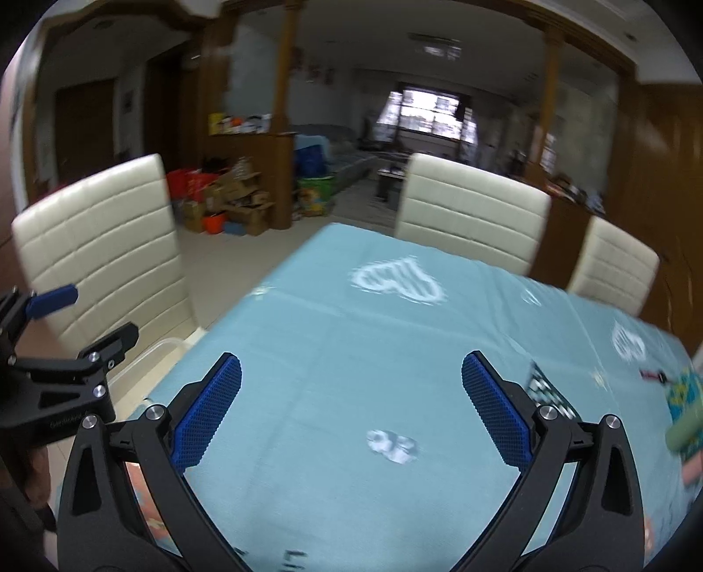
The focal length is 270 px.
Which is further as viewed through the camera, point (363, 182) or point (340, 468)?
point (363, 182)

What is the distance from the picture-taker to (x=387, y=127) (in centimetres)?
513.0

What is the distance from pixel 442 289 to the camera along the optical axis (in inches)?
18.63

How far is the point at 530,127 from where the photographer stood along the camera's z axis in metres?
2.998

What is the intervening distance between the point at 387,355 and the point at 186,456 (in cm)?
29.5

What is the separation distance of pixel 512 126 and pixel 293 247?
435.8cm

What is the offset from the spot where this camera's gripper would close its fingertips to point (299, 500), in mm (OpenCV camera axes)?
(-45, 153, 47)

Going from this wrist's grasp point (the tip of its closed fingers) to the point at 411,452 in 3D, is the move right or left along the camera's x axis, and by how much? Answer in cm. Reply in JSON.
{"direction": "right", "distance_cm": 5.9}

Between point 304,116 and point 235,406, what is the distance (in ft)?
14.267

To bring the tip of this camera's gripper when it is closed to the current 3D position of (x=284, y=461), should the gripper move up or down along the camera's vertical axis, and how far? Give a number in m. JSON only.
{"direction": "down", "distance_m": 0.130}

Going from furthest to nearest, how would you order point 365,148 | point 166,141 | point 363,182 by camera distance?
1. point 365,148
2. point 363,182
3. point 166,141

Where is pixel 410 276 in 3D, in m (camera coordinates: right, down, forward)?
(0.112, -0.011, 0.499)

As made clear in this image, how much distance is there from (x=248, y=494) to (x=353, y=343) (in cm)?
22.5

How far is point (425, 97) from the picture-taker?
454.7 cm

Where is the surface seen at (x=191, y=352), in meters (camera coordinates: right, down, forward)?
(-0.204, 0.089, 0.297)

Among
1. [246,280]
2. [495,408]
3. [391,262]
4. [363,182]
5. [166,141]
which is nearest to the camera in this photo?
[495,408]

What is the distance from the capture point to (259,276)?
1764 millimetres

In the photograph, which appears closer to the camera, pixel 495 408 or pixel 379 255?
pixel 495 408

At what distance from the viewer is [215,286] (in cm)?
161.9

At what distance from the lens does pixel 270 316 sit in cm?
37.0

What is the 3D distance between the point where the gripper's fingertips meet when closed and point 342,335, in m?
0.230

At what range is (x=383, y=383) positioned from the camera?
0.981ft

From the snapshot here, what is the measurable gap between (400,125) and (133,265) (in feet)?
19.224

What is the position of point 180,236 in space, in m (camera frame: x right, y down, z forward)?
(-1.568, -0.420, 2.118)

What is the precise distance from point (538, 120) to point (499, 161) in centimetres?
142.2

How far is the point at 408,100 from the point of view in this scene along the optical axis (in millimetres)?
4700

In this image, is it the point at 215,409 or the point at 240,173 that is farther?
the point at 240,173
